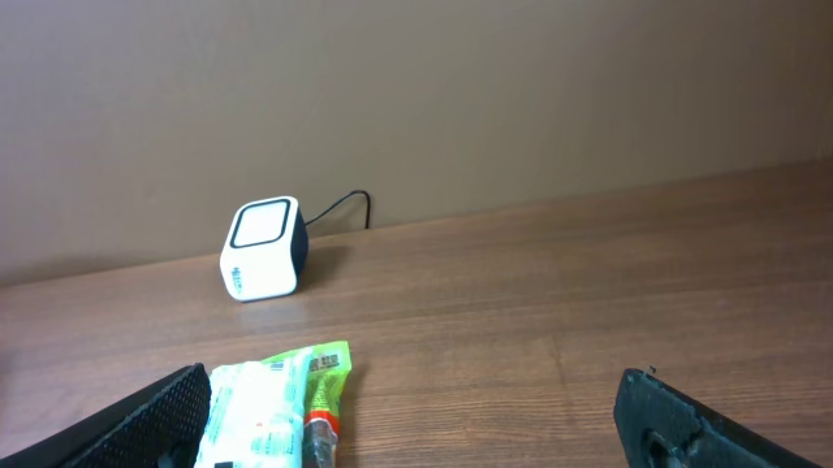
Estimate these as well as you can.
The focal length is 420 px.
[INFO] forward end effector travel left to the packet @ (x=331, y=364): 7.8 inches
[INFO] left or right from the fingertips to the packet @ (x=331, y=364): left
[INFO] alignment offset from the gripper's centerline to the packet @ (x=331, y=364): 2.7 inches to the left / 6.8 inches down
